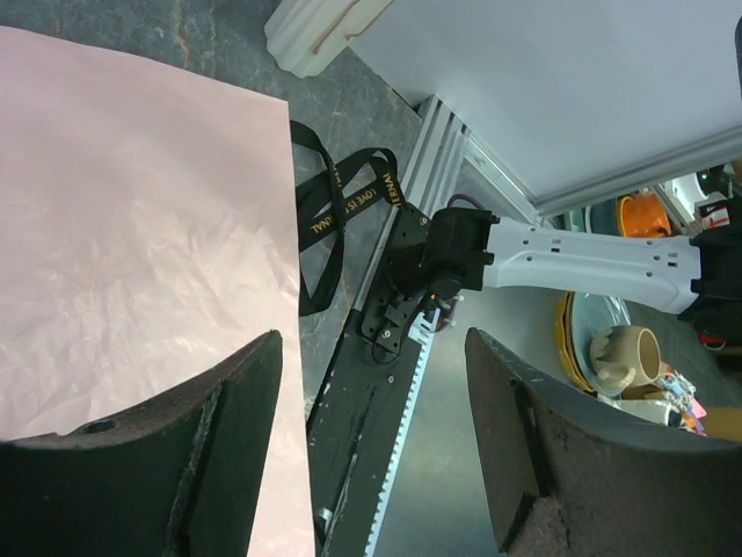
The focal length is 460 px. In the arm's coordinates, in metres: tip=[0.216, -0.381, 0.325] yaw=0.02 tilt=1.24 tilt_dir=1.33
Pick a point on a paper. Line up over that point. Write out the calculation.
Paper: pixel (147, 214)
Going straight down, the gripper lands at: (159, 380)
Gap right in the image ≈ -0.029 m
Gap up in the image ≈ 0.143 m
Image right, in the arm's axes = (cos(yaw), sin(yaw)) = (cos(0.02), sin(0.02)) = (1.000, 0.020)
Image up, in the arm's axes = (-sin(yaw), cos(yaw)) = (-0.020, 1.000)
Move = gap right × image right + gap up × image up = -0.029 × (1.000, 0.020) + 0.143 × (-0.020, 1.000) = (-0.032, 0.142) m
Goal = tip + move = (0.216, -0.381) + (-0.032, 0.142) = (0.184, -0.239) m
Distance to move = √((-0.032)² + 0.142²) = 0.146 m
Lined up before moving (within 0.02 m)? 0.146 ≥ 0.02, so no
